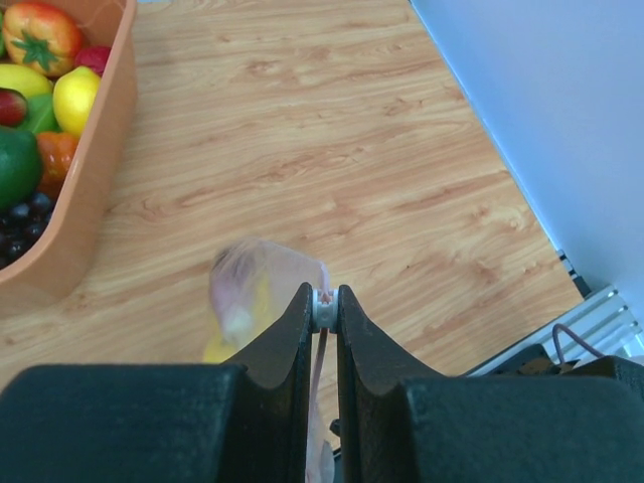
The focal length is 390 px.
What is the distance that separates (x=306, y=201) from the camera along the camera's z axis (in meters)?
0.57

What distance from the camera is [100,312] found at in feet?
1.46

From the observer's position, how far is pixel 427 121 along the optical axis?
69.0cm

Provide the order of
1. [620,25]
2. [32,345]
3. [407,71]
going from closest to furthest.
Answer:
[32,345] < [620,25] < [407,71]

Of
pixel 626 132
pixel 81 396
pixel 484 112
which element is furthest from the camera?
pixel 484 112

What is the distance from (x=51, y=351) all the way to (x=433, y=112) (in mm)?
663

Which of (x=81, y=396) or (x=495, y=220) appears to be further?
(x=495, y=220)

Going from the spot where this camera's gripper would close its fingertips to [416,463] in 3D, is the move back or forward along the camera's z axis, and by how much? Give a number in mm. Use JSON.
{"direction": "back", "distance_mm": 110}

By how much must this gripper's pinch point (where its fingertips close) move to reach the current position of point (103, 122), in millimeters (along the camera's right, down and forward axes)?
(-210, -135, 215)

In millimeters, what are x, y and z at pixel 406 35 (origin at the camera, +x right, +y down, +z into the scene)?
(149, -403, 752)

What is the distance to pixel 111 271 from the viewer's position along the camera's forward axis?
1.514ft

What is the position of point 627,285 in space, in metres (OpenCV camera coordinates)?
(0.502, 0.069, 0.653)

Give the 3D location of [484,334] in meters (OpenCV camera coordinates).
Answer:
(0.229, 0.133, 0.576)

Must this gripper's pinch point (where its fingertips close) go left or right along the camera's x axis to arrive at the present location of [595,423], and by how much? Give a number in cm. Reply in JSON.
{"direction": "right", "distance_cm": 2.2}

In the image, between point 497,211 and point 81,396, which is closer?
point 81,396

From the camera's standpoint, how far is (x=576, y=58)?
599 millimetres

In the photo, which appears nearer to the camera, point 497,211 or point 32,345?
point 32,345

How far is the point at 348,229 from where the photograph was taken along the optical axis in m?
0.57

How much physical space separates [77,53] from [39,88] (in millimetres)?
61

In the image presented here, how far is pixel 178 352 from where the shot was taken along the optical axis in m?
0.45

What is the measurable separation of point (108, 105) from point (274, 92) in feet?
0.97

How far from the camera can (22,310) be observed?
0.41m

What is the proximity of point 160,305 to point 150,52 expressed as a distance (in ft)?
1.25

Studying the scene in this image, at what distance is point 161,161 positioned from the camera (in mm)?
526

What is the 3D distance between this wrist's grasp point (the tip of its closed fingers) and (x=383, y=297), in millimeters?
413

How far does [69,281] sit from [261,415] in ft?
1.47

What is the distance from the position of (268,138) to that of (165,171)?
15.5cm
